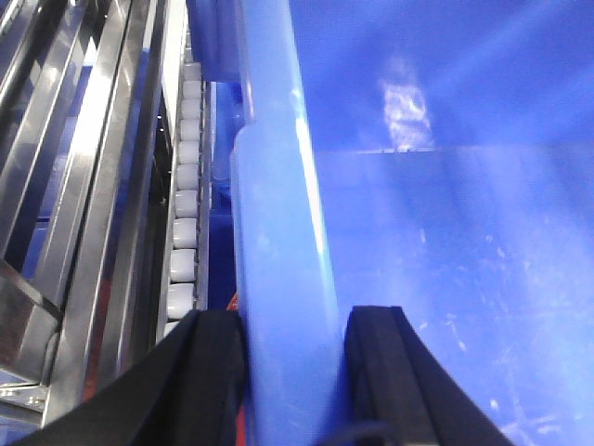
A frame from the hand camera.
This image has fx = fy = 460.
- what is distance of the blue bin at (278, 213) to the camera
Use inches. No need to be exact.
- 4 inches.
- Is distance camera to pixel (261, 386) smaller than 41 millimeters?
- No.
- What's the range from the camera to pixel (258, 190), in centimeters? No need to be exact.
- 12 centimeters.
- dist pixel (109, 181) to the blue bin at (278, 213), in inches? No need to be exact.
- 14 inches.
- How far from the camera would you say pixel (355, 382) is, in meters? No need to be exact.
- 0.09 meters.
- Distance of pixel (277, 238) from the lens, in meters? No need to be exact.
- 0.11 meters.
